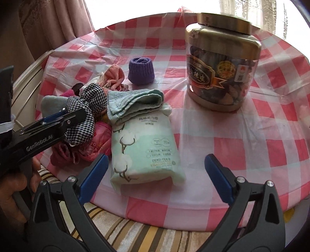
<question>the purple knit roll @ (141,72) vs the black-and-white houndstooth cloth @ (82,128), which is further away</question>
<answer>The purple knit roll is further.</answer>
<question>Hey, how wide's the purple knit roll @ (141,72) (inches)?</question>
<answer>It measures about 2.4 inches.</answer>
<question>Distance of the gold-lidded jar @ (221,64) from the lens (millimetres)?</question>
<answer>About 133 millimetres from the camera.</answer>
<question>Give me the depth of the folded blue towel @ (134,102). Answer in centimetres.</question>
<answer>Roughly 16.6 centimetres from the viewpoint.</answer>
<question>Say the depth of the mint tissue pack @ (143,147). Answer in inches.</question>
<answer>I'd say 5.4 inches.</answer>
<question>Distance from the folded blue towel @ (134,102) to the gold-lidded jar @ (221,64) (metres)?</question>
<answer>I'd say 0.136 metres.</answer>
